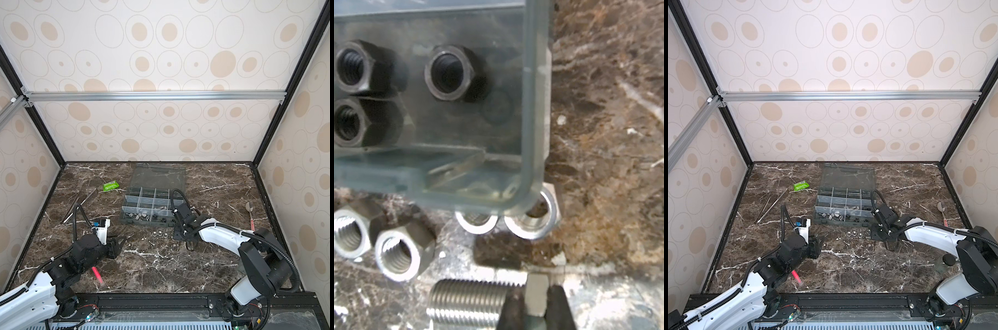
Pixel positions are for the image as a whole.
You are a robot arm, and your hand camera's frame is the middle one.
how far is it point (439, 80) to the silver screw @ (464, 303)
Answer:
8.6 centimetres.
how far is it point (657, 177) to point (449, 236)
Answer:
9.9 centimetres.
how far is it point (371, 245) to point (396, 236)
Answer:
1.7 centimetres.
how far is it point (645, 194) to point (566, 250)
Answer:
4.1 centimetres.
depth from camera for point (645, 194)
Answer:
10.3 centimetres.
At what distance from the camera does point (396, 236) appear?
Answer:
13.3 centimetres.
